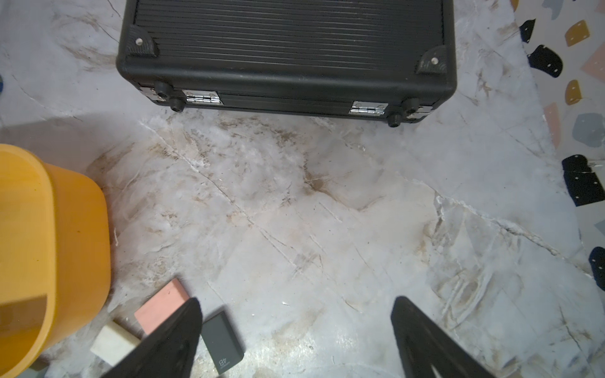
Prompt: To reach the pink eraser near <171, 297> from the image centre, should the gripper move away from or towards the image's left edge?
A. away from
B. towards
Response: B.

Prompt: If the gripper's shell got scuffed by the dark eraser near <219, 337>, which side, right or left in the camera's view, would the scuff least likely be on?
A. right
B. left
Response: A.

Prompt: Moving sideways, through which edge could the pink eraser near <171, 297> leave the frame only after the longer trip: right or left?
A. right
B. left
Response: A.

Prompt: If I crop the image to keep only what lies right of the gripper, will the dark eraser near <219, 337> still be in the crop?
A. yes
B. no
Response: B.

Prompt: Is nudging the white eraser near <114, 343> to the right in the camera frame the way to close the gap between it and the gripper?
A. no
B. yes
Response: B.

